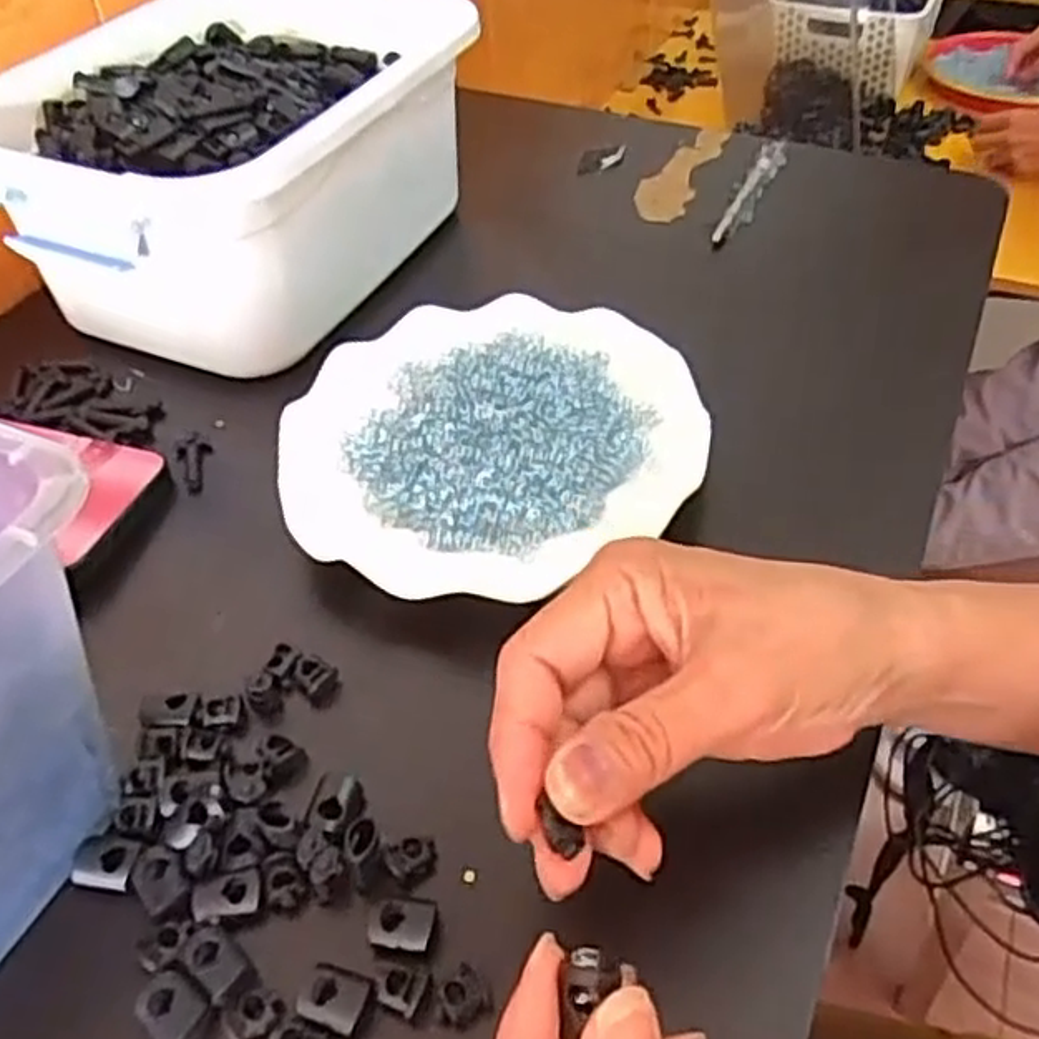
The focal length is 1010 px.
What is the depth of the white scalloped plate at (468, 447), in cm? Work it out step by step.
Opposite edges: (277, 447), (710, 447)
Real span: about 19.4 cm
Span in the image = 710 - 277 = 433 px
Depth = focal length * real span / span in the image = 1010 * 19.4 / 433 = 45.3 cm
